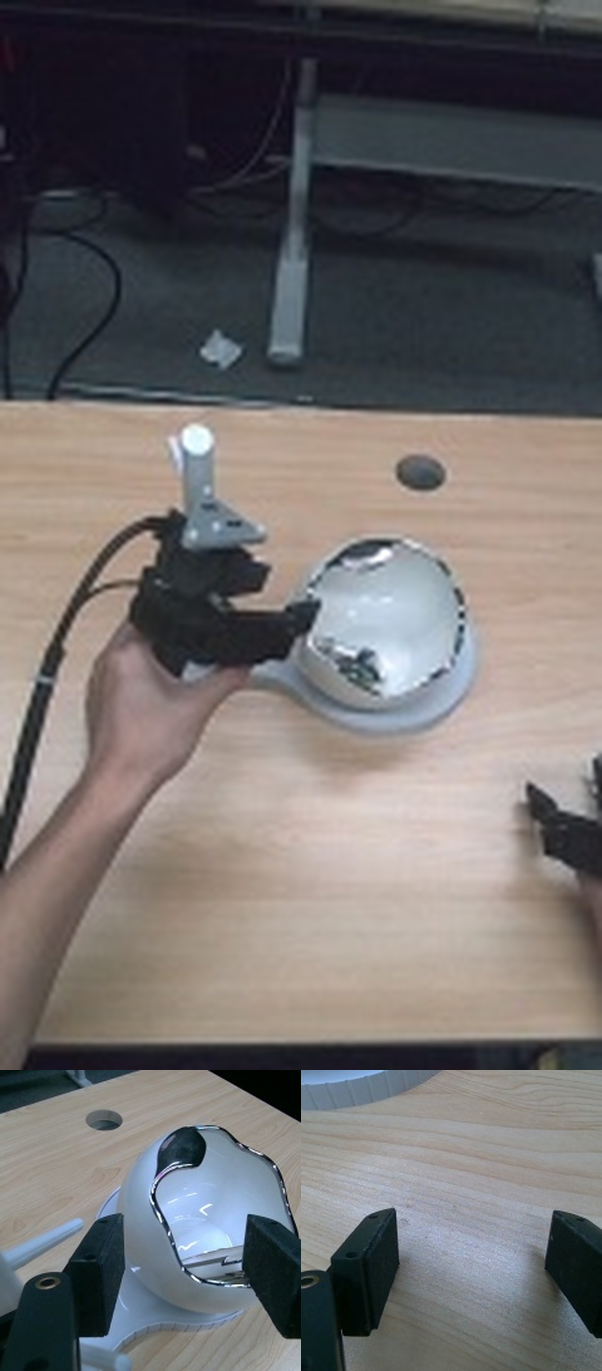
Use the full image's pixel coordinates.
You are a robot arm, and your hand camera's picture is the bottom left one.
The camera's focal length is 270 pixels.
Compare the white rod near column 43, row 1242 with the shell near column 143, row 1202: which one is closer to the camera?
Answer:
The white rod
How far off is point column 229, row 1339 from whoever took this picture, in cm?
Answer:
Roughly 21.5 centimeters
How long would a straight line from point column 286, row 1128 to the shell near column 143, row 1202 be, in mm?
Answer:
Roughly 352 millimeters
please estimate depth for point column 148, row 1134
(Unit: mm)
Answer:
Roughly 363 millimeters
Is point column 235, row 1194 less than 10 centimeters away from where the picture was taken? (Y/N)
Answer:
N
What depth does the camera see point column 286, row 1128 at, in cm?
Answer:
Roughly 40.5 centimeters
